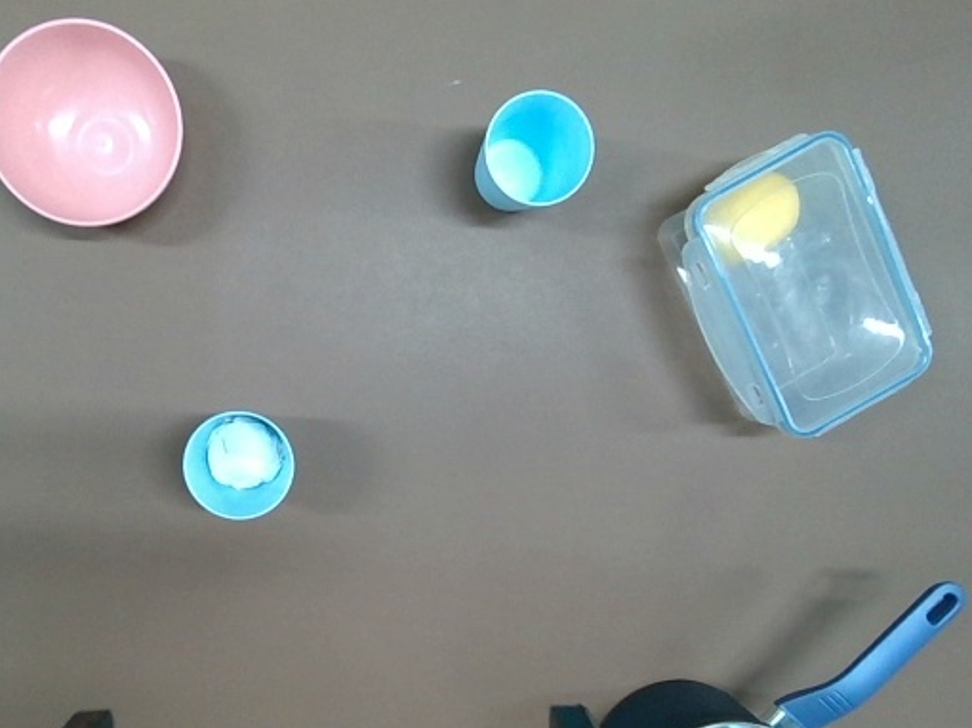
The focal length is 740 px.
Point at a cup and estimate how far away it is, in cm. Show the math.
Location: (538, 149)
Edges: (534, 90), (534, 206)
Apparent size = 206 - 90 = 116 px
Actual size ≈ 8.7 cm
Depth = focal length * actual size / apparent size = 740 * 8.7 / 116 = 55.5 cm
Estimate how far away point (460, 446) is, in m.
0.61
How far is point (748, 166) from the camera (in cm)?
52.6
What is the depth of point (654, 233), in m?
0.60
